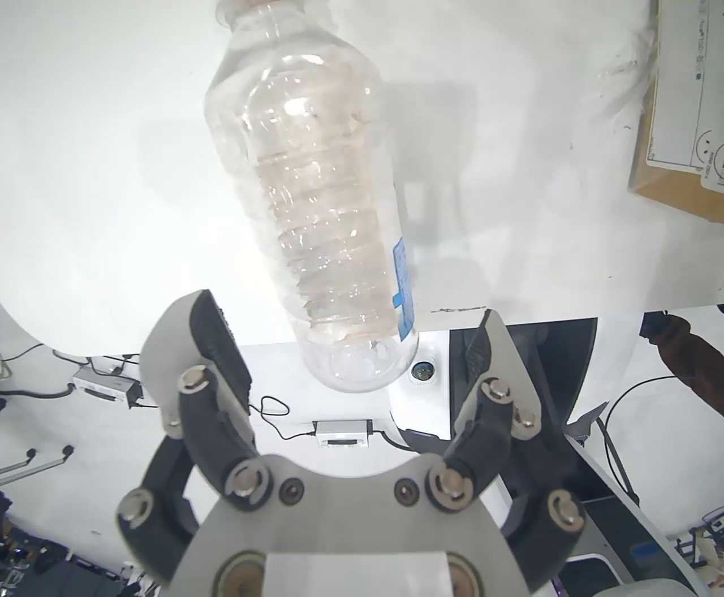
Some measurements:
Quick check: how far is the spot at (166, 91) from the spot at (442, 89)? Report lengths in inches. Tell me briefly.
Answer:
Measured in 3D, the distance from the spot at (166, 91) to the spot at (442, 89) is 5.1in.
is the spot at (598, 293) further away than 10in from cam
Answer:
no
Between the spot at (337, 458) and the spot at (59, 228), what's the distance? Report lengths in inches. Tell me briefly.
Answer:
The vector from the spot at (337, 458) to the spot at (59, 228) has a length of 58.5in.
If I drew a straight line from the spot at (466, 190) to the spot at (595, 573), how long would it be? Report lengths in inches. Tell me briefly.
Answer:
From the spot at (466, 190) to the spot at (595, 573) it is 28.7in.
